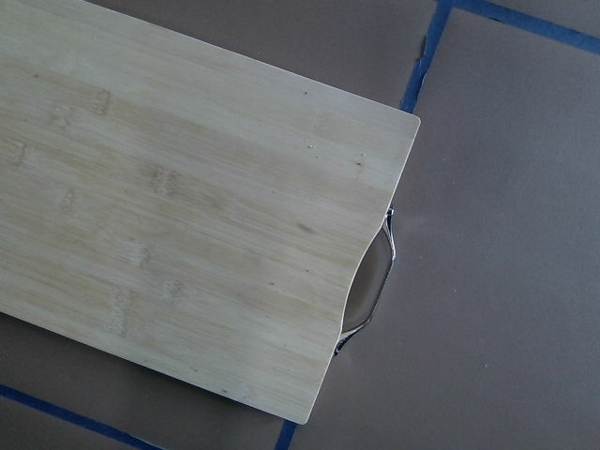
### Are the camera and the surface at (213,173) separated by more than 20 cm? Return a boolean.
true

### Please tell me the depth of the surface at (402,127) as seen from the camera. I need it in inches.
It's roughly 11.9 in from the lens.

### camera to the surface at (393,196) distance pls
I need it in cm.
Depth: 31.6 cm.

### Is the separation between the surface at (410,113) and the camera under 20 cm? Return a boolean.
false

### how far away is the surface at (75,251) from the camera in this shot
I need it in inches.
12.7 in or so.

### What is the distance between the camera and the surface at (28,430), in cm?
Approximately 35.2 cm.

